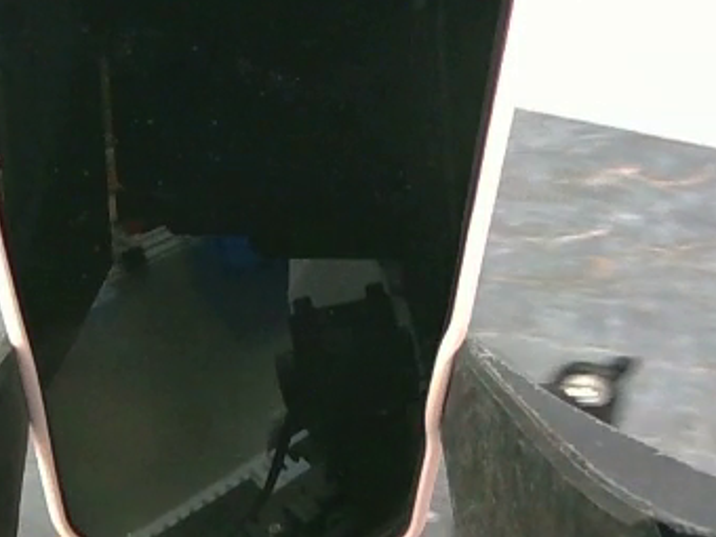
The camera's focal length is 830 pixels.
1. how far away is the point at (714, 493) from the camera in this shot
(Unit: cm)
8.6 centimeters.
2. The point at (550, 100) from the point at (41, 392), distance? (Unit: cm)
62.4 centimeters.
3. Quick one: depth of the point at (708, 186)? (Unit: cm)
61.4 centimeters.
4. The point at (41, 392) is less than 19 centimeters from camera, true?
Yes.
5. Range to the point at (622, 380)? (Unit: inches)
12.9 inches.
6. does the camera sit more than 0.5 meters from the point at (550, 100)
Yes.
